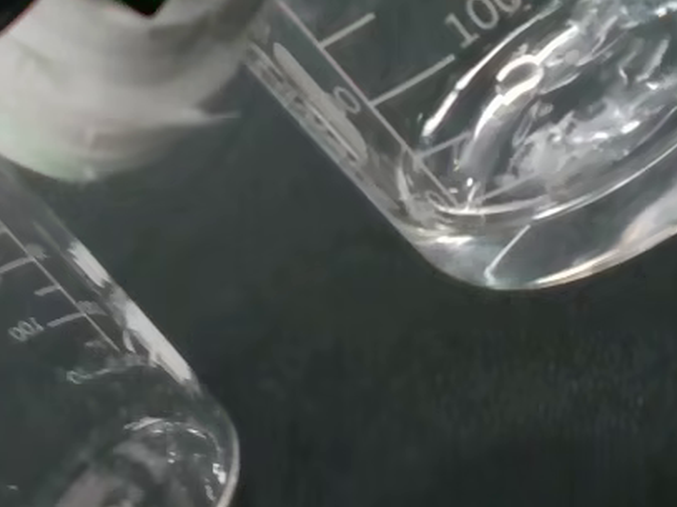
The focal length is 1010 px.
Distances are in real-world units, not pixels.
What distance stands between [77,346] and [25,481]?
2.6cm

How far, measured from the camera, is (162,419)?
0.662 ft

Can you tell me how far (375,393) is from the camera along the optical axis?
0.211m

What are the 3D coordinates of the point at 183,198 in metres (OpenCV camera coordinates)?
(-0.051, -0.018, 0.337)

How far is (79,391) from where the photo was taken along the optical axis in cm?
18.9

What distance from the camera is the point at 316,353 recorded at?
0.232 metres

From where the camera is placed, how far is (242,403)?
0.233m

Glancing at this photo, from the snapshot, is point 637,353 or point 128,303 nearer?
point 637,353

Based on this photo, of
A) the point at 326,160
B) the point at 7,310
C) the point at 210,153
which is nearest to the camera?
the point at 7,310

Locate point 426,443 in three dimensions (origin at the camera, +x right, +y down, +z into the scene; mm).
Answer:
(17, 36, 192)

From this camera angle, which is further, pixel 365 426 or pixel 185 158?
pixel 185 158

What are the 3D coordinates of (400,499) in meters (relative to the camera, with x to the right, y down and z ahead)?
(0.011, 0.045, 0.184)

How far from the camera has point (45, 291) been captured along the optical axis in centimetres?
18.1

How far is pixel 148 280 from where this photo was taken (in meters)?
0.306

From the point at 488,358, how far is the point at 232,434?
0.058m

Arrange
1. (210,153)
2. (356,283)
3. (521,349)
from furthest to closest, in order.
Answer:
(210,153)
(356,283)
(521,349)

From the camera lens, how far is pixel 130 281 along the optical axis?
0.311 meters

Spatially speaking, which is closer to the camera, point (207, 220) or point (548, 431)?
point (548, 431)

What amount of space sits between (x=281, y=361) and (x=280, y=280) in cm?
3.4

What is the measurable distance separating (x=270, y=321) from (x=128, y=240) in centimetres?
9.9

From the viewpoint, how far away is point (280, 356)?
0.782ft

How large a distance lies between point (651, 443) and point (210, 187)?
0.653ft
